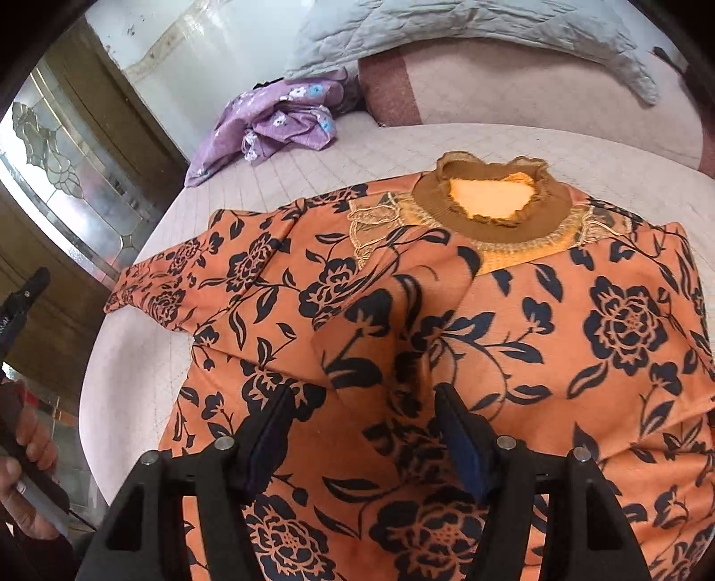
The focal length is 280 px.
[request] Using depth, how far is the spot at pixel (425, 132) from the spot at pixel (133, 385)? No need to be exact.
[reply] ~50 centimeters
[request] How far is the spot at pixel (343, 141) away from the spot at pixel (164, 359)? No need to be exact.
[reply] ~38 centimeters
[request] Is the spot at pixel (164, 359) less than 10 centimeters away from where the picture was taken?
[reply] no
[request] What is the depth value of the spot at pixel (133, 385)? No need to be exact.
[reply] ~23 centimeters
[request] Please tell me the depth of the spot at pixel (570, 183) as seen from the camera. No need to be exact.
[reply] ~20 centimeters
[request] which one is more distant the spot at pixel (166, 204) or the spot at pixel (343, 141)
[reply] the spot at pixel (166, 204)
